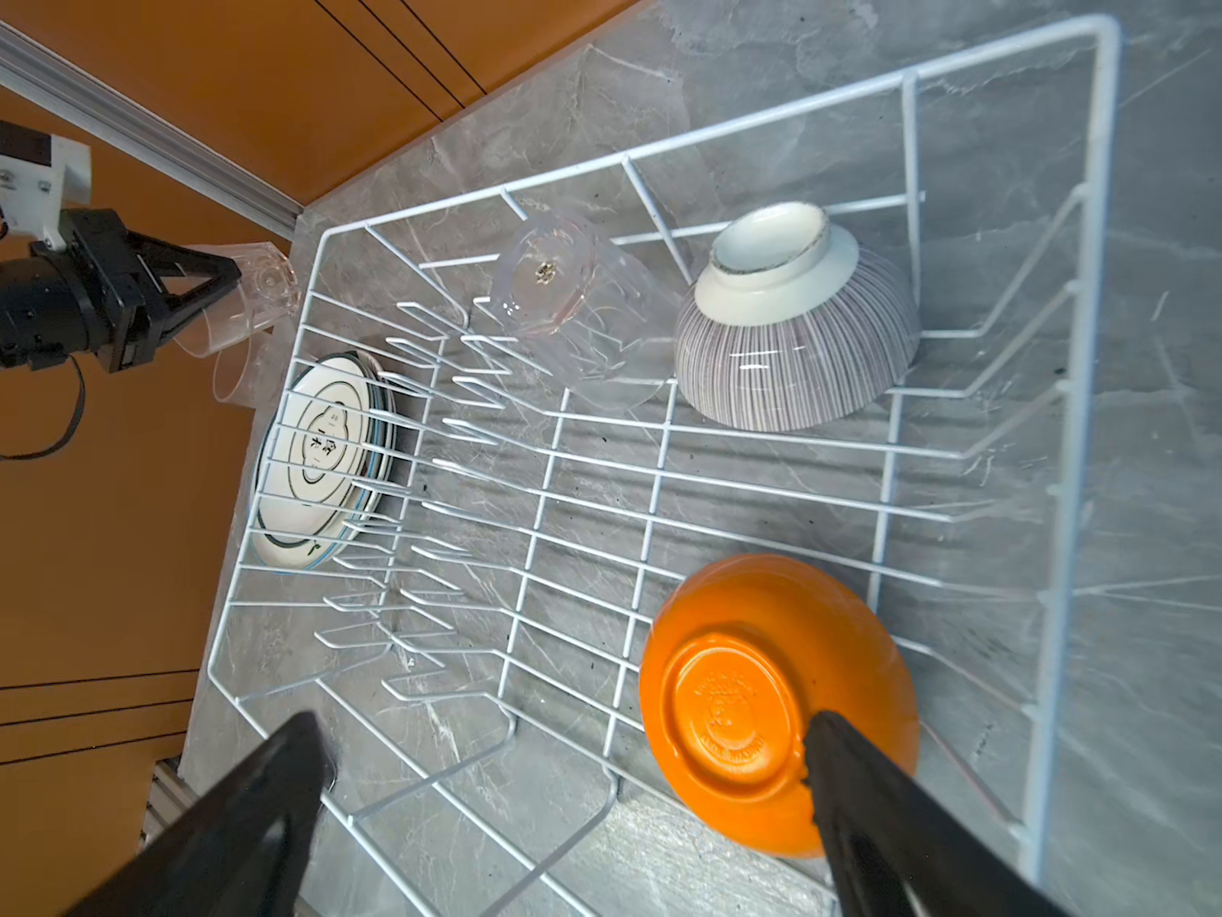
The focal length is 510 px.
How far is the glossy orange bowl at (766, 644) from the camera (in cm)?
20.1
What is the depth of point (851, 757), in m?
0.080
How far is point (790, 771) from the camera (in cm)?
17.9
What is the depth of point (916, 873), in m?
0.066
